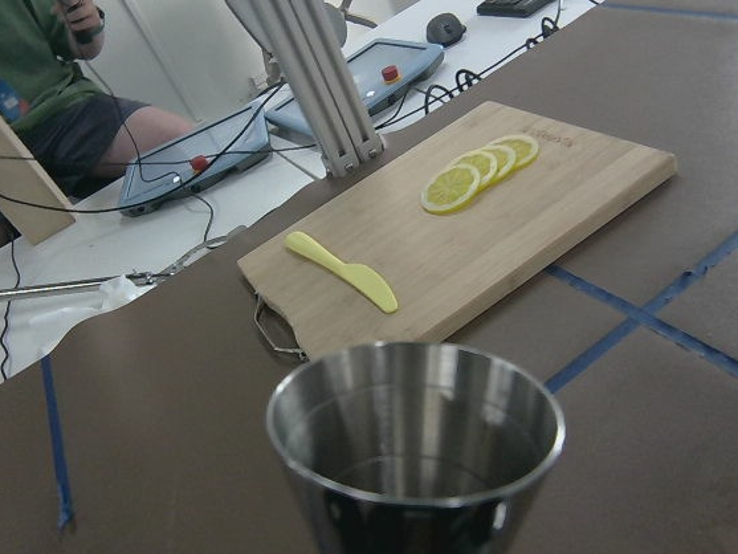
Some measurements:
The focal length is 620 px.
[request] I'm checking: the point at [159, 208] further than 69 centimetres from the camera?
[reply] yes
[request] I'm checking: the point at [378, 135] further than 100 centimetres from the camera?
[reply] no
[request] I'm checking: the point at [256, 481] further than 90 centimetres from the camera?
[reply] no
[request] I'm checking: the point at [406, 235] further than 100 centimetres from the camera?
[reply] no
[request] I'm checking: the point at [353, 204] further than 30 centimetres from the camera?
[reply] yes
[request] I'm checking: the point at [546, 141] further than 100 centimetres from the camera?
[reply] no
